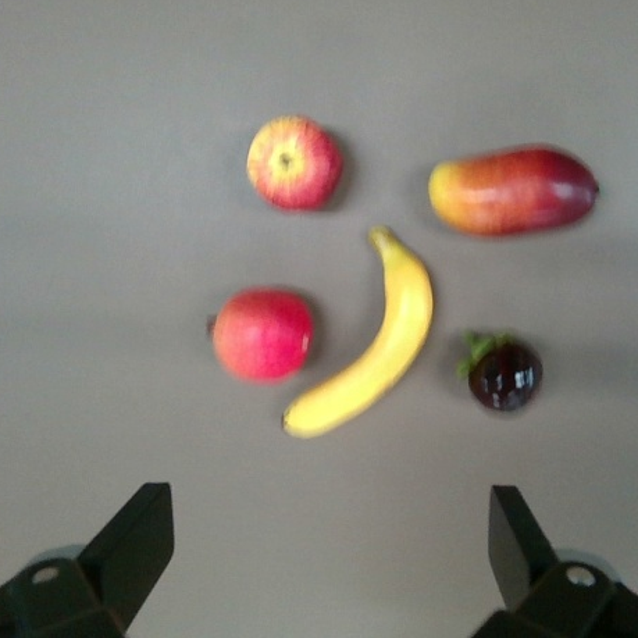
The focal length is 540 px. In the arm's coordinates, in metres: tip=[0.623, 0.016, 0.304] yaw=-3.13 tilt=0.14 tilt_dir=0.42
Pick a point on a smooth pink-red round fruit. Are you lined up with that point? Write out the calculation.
Smooth pink-red round fruit: at (263, 328)
Where the gripper would land: (395, 338)
Gap right in the picture: about -0.100 m
Gap up in the picture: about 0.013 m
Picture right, in the arm's axes = (cos(yaw), sin(yaw)) = (cos(-3.13), sin(-3.13)) = (-1.000, -0.012)
Picture up, in the arm's axes = (-sin(yaw), cos(yaw)) = (0.012, -1.000)
Move = gap right * picture right + gap up * picture up = -0.100 * (-1.000, -0.012) + 0.013 * (0.012, -1.000) = (0.100, -0.012) m
Goal = tip + move = (0.623, 0.016) + (0.100, -0.012) = (0.723, 0.004) m
Distance to move = sqrt(0.100^2 + (-0.012)^2) = 0.101 m
Lined up (within 0.02 m)? 0.101 >= 0.02, so no
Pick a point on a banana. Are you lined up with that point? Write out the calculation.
Banana: at (337, 401)
Where the gripper would land: (395, 338)
Gap right in the picture: about -0.050 m
Gap up in the picture: about -0.053 m
Picture right, in the arm's axes = (cos(yaw), sin(yaw)) = (cos(-3.13), sin(-3.13)) = (-1.000, -0.012)
Picture up, in the arm's axes = (-sin(yaw), cos(yaw)) = (0.012, -1.000)
Move = gap right * picture right + gap up * picture up = -0.050 * (-1.000, -0.012) + (-0.053) * (0.012, -1.000) = (0.049, 0.054) m
Goal = tip + move = (0.623, 0.016) + (0.049, 0.054) = (0.672, 0.070) m
Distance to move = sqrt(0.049^2 + 0.054^2) = 0.073 m
Lined up (within 0.02 m)? 0.073 >= 0.02, so no
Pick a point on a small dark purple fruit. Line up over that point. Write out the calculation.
Small dark purple fruit: at (503, 370)
Where the gripper would land: (395, 338)
Gap right in the picture: about 0.084 m
Gap up in the picture: about -0.022 m
Picture right, in the arm's axes = (cos(yaw), sin(yaw)) = (cos(-3.13), sin(-3.13)) = (-1.000, -0.012)
Picture up, in the arm's axes = (-sin(yaw), cos(yaw)) = (0.012, -1.000)
Move = gap right * picture right + gap up * picture up = 0.084 * (-1.000, -0.012) + (-0.022) * (0.012, -1.000) = (-0.084, 0.021) m
Goal = tip + move = (0.623, 0.016) + (-0.084, 0.021) = (0.539, 0.037) m
Distance to move = sqrt((-0.084)^2 + 0.021^2) = 0.087 m
Lined up to begin with (within 0.02 m)? 0.087 >= 0.02, so no
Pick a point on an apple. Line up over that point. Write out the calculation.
Apple: at (293, 164)
Where the gripper would land: (395, 338)
Gap right in the picture: about -0.070 m
Gap up in the picture: about 0.135 m
Picture right, in the arm's axes = (cos(yaw), sin(yaw)) = (cos(-3.13), sin(-3.13)) = (-1.000, -0.012)
Picture up, in the arm's axes = (-sin(yaw), cos(yaw)) = (0.012, -1.000)
Move = gap right * picture right + gap up * picture up = -0.070 * (-1.000, -0.012) + 0.135 * (0.012, -1.000) = (0.072, -0.134) m
Goal = tip + move = (0.623, 0.016) + (0.072, -0.134) = (0.695, -0.118) m
Distance to move = sqrt(0.072^2 + (-0.134)^2) = 0.152 m
Lined up to begin with (within 0.02 m)? 0.152 >= 0.02, so no
